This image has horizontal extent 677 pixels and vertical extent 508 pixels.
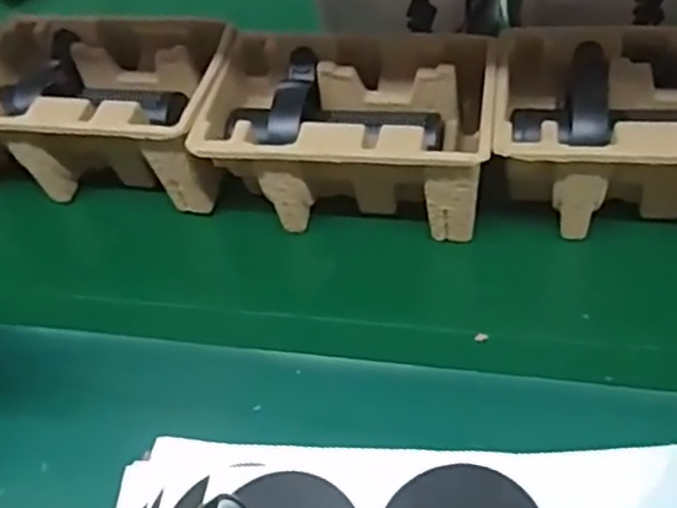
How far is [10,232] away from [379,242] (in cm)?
38.4

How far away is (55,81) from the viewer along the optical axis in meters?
0.709

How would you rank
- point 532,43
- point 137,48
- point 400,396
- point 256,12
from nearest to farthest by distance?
point 400,396, point 532,43, point 137,48, point 256,12

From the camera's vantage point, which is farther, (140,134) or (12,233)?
(12,233)

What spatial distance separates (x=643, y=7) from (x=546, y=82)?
0.507ft

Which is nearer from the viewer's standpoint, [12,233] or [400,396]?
[400,396]

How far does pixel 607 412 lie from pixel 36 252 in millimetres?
556

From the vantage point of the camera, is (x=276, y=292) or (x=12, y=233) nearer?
(x=276, y=292)

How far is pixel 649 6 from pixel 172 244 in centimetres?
48.2

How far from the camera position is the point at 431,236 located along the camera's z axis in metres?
0.625

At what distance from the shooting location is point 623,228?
0.617 meters

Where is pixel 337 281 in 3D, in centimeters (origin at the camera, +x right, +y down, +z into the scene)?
(0.0, 2.3, 64.0)

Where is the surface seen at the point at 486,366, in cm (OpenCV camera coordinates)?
(10.7, 8.1, 54.9)

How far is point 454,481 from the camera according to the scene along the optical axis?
43.1 cm

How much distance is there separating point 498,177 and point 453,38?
0.393 feet

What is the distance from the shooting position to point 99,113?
609mm

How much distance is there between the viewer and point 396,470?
1.493 ft

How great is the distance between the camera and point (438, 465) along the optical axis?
44.8 centimetres

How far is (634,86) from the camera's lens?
58.2cm

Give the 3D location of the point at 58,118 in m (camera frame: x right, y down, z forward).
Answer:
(-0.223, -0.108, 0.614)

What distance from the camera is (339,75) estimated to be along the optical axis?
2.014ft

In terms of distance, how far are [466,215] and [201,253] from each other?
0.772 ft

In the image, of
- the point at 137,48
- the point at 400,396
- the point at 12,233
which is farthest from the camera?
the point at 12,233
